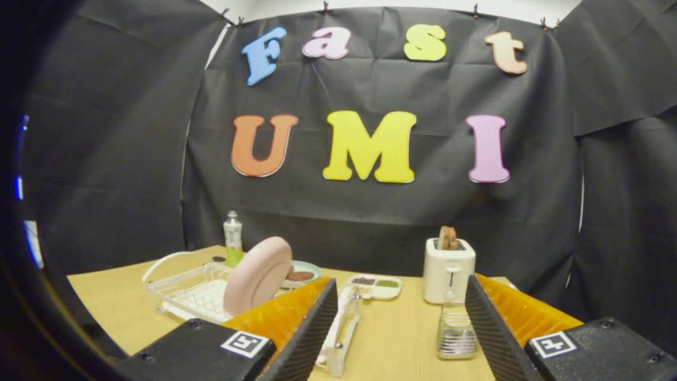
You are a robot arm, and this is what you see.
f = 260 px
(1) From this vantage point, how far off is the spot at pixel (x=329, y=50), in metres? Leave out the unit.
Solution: 1.026
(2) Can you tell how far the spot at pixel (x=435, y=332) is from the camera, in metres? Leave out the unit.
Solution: 0.417
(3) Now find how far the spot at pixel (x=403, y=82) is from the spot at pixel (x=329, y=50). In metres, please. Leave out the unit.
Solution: 0.402
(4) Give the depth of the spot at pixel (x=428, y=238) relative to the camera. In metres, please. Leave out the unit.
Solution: 0.895
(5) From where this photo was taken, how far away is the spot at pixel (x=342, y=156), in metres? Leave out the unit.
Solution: 0.990
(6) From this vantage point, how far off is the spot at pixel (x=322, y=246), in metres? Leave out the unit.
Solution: 0.984
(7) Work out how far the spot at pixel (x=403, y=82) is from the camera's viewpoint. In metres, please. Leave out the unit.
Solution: 0.943
